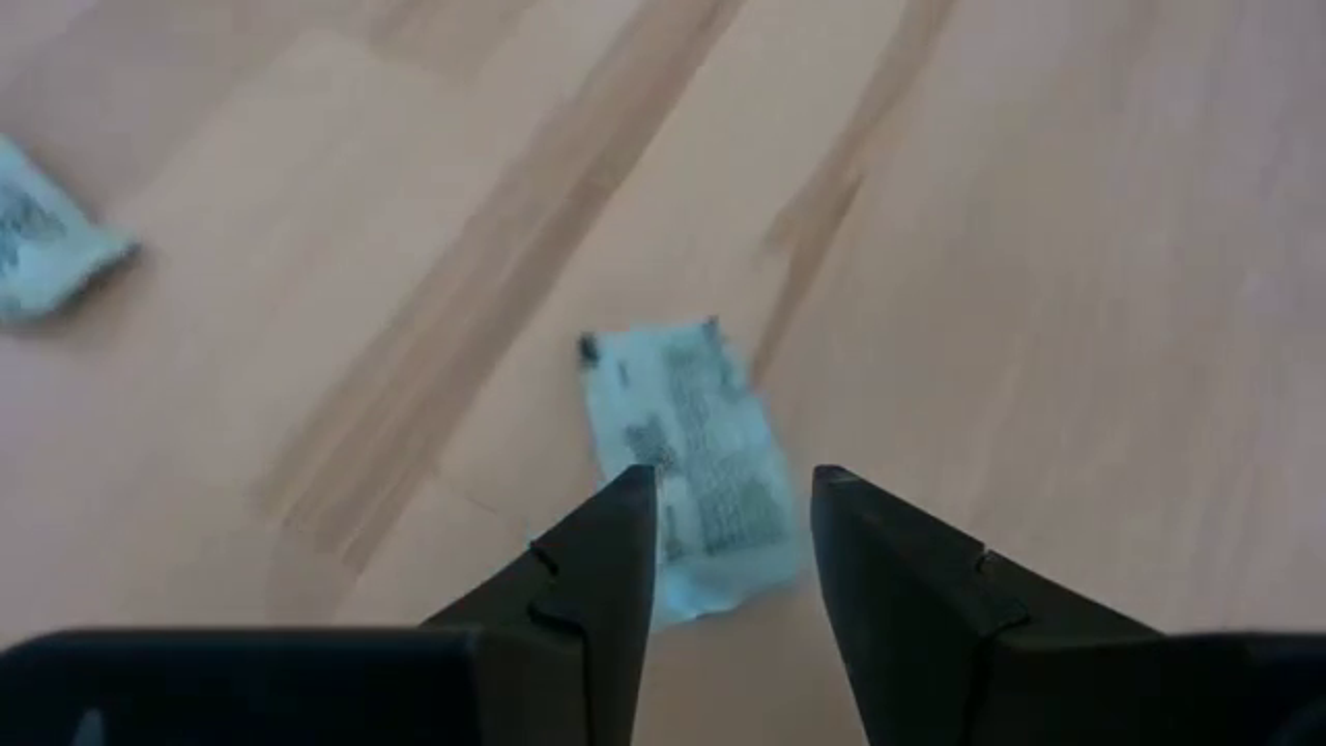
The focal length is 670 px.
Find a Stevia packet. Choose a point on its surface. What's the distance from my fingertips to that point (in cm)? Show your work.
Where the fingertips would meet: pixel (731, 491), depth ≈ 10.9 cm
Stevia packet: pixel (688, 461), depth ≈ 12.3 cm
Forward = object depth - fingertip depth = 12.3 - 10.9 = 1.4 cm
Right of the fingertips ≈ -0.6 cm
Down from the fingertips ≈ -0.3 cm
Distance = √(forward² + right² + down²) = √(1.4² + (-0.6)² + (-0.3)²) = 1.6 cm
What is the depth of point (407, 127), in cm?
15.2
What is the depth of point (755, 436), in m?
0.12
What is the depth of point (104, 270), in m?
0.14
